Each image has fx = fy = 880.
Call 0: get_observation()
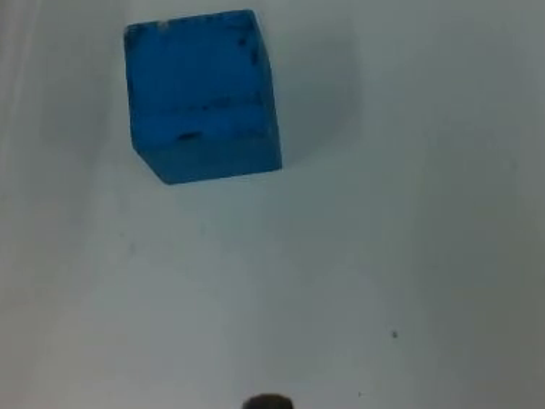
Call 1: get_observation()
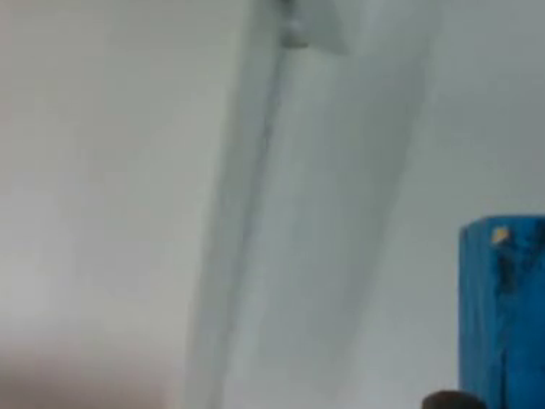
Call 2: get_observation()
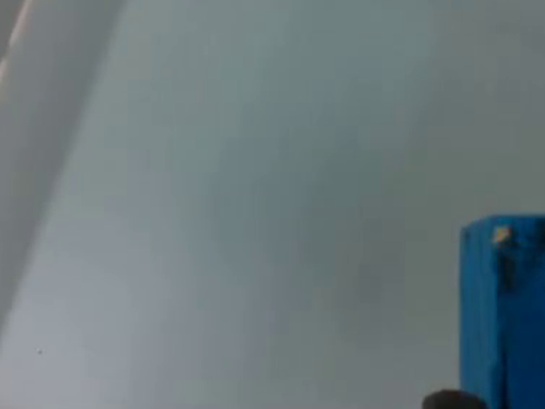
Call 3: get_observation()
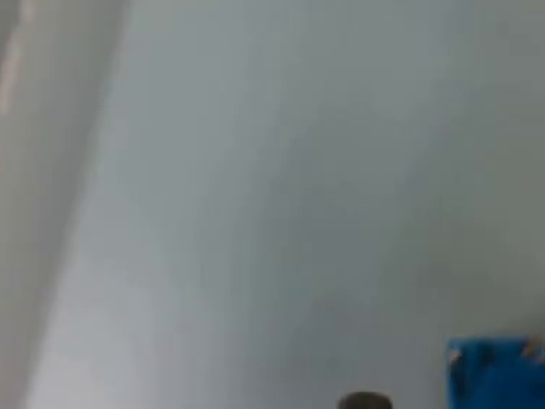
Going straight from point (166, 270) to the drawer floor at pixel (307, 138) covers 49 millimetres.
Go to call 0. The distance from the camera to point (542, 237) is 348 millimetres.
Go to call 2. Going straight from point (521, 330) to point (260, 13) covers 162 millimetres.
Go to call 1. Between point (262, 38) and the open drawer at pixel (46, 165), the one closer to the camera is point (262, 38).
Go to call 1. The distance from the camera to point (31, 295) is 346 millimetres.
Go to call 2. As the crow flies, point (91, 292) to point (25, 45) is 76 millimetres.
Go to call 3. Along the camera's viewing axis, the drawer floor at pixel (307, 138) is 224 millimetres out.
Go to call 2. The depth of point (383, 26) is 240 millimetres.
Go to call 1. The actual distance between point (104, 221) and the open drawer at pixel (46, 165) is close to 33 millimetres.
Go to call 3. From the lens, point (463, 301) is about 207 millimetres away.
